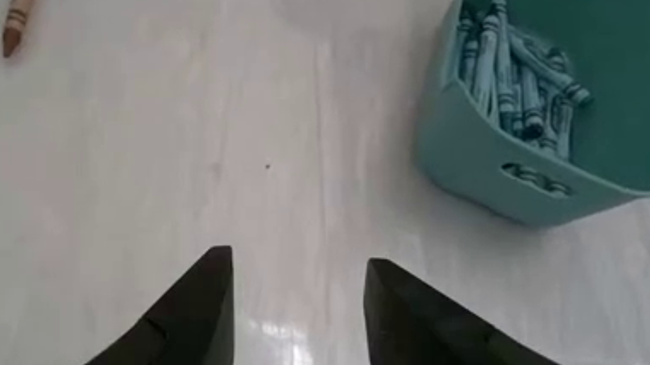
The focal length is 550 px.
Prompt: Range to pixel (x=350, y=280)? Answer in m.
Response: Its depth is about 0.240 metres.

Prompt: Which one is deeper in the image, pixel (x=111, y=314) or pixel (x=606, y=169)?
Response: Pixel (x=606, y=169), I'd say.

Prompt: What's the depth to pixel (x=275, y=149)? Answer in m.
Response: About 0.260 metres.

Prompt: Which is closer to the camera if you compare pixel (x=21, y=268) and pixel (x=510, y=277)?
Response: Pretty sure it's pixel (x=21, y=268).

